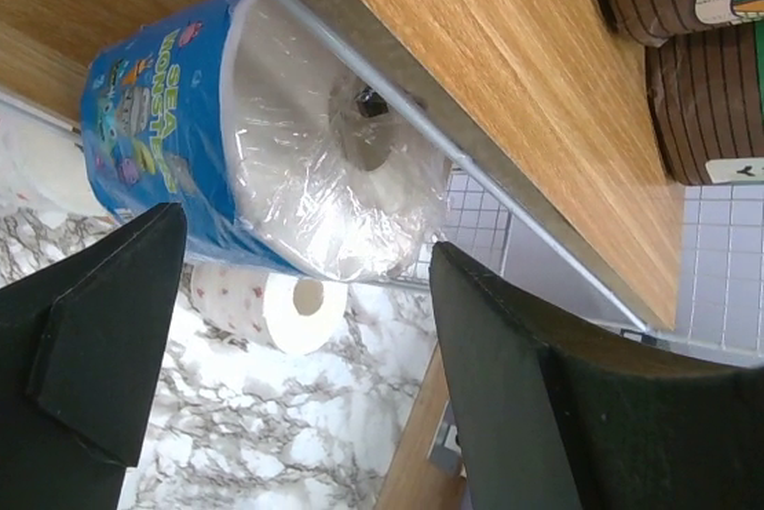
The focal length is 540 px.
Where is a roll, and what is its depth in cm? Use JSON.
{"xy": [285, 312], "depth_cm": 48.2}
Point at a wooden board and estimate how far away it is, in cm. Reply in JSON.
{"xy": [416, 484], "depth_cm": 82.7}
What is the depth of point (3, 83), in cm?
19.5
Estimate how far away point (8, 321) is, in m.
0.07
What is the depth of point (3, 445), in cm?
6.5
